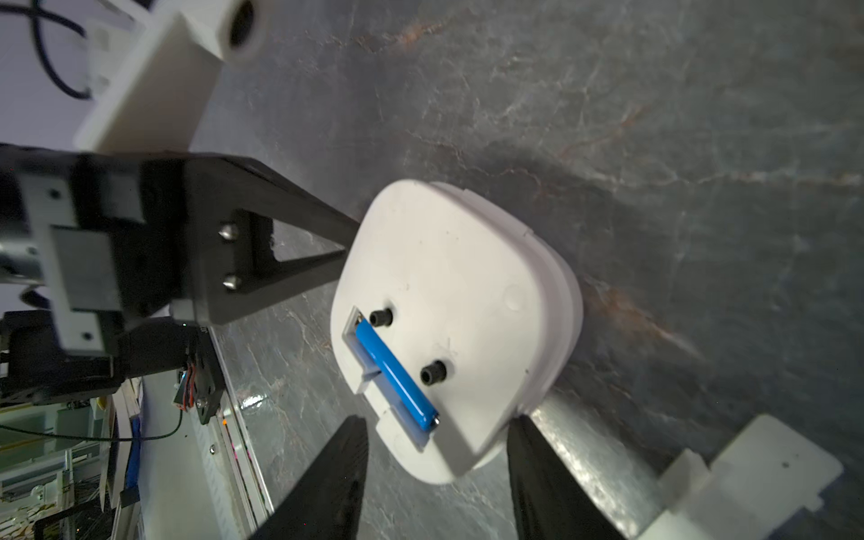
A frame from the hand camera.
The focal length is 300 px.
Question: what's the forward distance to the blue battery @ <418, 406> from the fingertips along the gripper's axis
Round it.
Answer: Still 1 cm.

